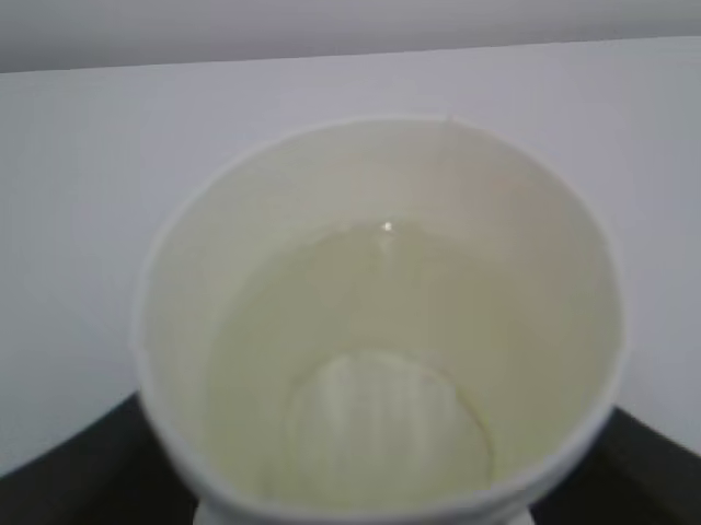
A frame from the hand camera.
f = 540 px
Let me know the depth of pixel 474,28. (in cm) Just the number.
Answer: 36.0
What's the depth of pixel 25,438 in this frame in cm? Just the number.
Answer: 14.4
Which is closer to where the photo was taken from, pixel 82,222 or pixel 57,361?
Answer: pixel 57,361
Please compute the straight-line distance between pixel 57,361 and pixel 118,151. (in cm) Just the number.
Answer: 12.0
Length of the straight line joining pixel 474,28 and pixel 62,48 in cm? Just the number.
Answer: 26.4
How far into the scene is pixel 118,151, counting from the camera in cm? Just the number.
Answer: 25.1
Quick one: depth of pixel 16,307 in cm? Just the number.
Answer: 17.9
